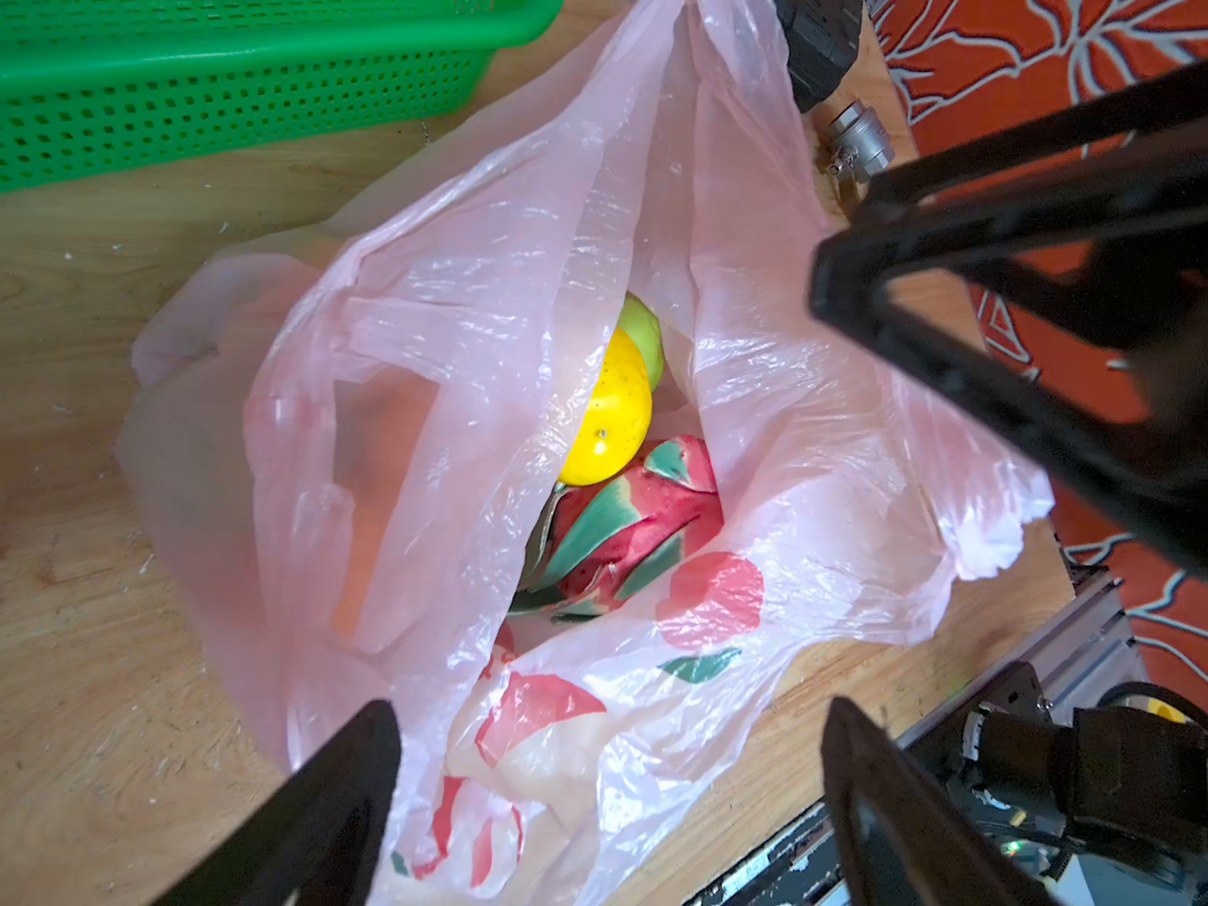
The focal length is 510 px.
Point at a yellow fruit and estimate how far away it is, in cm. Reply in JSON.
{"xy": [617, 417], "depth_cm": 22.9}
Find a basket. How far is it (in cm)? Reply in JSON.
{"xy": [18, 92], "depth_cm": 17.1}
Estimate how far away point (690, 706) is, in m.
0.209
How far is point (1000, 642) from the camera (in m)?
0.467
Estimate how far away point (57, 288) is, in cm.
23.6
